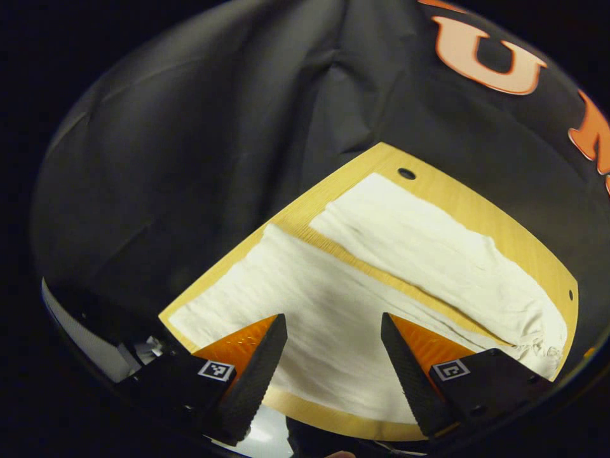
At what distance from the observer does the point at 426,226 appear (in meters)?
0.34

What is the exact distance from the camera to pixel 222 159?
0.51 meters

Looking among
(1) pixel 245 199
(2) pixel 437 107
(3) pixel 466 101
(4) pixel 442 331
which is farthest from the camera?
(1) pixel 245 199

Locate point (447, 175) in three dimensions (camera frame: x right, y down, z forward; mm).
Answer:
(455, -206, 523)

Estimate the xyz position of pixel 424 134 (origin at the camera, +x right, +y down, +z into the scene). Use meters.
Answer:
(0.353, -0.335, 0.480)

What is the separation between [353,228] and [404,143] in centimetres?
46.1

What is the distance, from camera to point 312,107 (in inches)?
19.59

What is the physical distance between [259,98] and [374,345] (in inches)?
24.65

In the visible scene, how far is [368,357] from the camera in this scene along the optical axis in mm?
195

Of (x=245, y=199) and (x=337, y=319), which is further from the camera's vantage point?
(x=245, y=199)

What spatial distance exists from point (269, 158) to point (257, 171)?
0.06 meters

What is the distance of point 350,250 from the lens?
11.95 inches

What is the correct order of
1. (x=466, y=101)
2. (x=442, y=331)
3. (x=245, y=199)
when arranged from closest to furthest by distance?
1. (x=442, y=331)
2. (x=466, y=101)
3. (x=245, y=199)

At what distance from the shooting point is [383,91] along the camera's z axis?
42.4 centimetres

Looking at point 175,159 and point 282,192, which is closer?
point 175,159

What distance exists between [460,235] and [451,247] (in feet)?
0.19

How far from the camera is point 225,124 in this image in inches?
16.93

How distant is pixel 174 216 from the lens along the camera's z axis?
0.49 meters

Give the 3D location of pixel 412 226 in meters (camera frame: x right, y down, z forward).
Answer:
(0.198, -0.006, 0.341)

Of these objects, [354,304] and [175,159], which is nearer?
[354,304]

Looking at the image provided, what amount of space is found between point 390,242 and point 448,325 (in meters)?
0.18

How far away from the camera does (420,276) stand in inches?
10.69

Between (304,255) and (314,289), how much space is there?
0.06 meters
